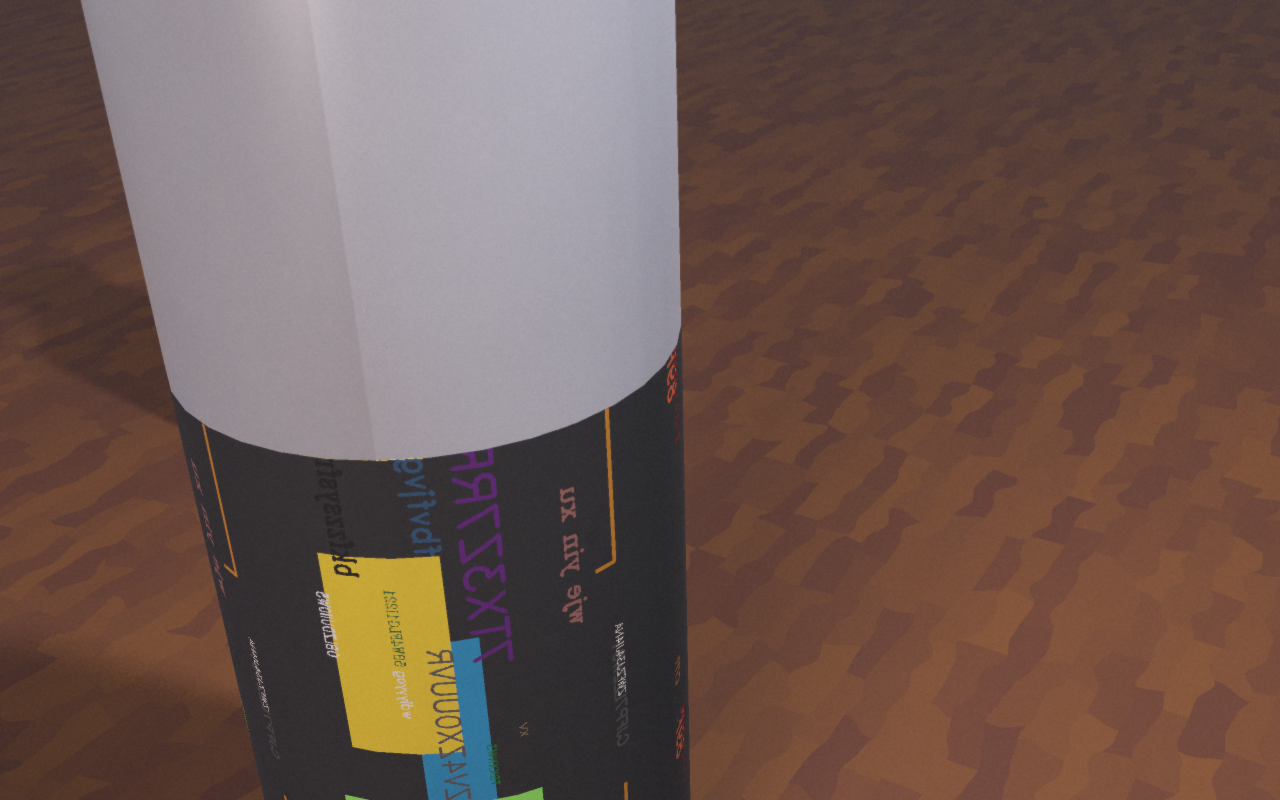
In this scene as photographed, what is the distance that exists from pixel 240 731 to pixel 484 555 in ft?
0.651

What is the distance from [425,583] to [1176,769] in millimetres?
232

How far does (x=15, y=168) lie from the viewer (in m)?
0.806

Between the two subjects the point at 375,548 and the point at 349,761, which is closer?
the point at 375,548

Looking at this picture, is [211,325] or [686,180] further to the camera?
[686,180]

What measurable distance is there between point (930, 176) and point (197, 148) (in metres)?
0.614

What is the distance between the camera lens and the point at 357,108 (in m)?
0.169

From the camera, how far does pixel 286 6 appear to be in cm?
16.3

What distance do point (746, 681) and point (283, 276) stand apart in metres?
0.235

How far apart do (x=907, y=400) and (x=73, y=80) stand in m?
0.733

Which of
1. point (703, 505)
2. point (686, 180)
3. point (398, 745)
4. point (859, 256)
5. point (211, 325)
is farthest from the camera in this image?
point (686, 180)

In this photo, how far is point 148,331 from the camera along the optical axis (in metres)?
0.598

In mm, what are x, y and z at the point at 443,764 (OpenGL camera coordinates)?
(-33, -61, -223)

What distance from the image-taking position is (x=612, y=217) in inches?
7.60

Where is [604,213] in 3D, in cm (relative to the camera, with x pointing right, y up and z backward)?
(-0.5, 2.7, -19.1)

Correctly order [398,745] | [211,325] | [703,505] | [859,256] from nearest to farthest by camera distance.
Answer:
[211,325]
[398,745]
[703,505]
[859,256]

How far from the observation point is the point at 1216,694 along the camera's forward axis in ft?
1.214

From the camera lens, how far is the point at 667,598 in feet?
0.785

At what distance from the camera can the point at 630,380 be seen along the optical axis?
0.208 metres

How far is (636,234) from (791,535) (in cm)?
25.9

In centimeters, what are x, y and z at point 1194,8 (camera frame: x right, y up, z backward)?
(44.2, 31.2, -106.3)

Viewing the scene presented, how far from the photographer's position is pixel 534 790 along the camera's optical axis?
230 mm
